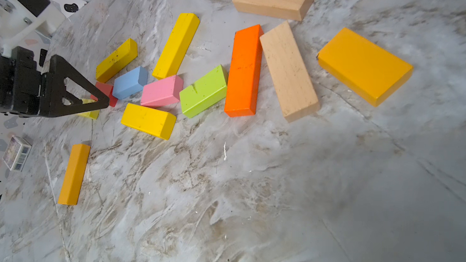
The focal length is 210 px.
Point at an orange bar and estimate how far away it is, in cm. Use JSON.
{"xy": [245, 71], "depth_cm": 21.2}
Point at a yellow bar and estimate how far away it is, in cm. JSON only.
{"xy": [188, 22], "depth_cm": 28.0}
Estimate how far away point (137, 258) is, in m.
0.242
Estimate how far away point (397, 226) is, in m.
0.137
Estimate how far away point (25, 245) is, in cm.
38.5
